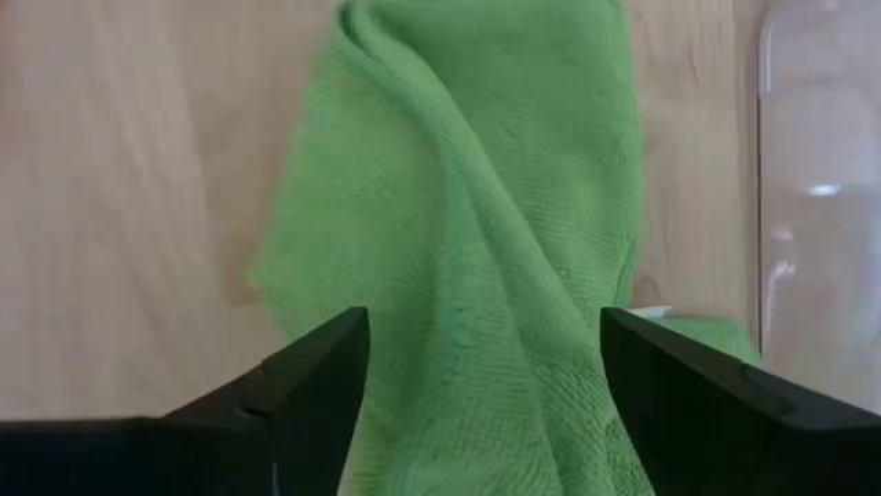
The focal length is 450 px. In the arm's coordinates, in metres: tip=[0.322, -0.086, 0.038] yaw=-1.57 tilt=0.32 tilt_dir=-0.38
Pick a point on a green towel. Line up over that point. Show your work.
Green towel: pixel (468, 234)
Where the gripper would land: (462, 300)
Offset right in the image ~ 0.002 m
Offset up in the image ~ 0.021 m
Image right, in the arm's axes = (cos(yaw), sin(yaw)) = (cos(-1.57), sin(-1.57)) = (0.001, -1.000)
Image up, in the arm's axes = (-sin(yaw), cos(yaw)) = (1.000, 0.001)
Move = offset right * image right + offset up * image up = 0.002 * (0.001, -1.000) + 0.021 * (1.000, 0.001) = (0.021, -0.002) m
New position = tip + move = (0.322, -0.086) + (0.021, -0.002) = (0.343, -0.088) m
Length of the move = sqrt(0.021**2 + (-0.002)**2) = 0.021 m
Lined up before moving (within 0.02 m)? 0.021 >= 0.02, so no
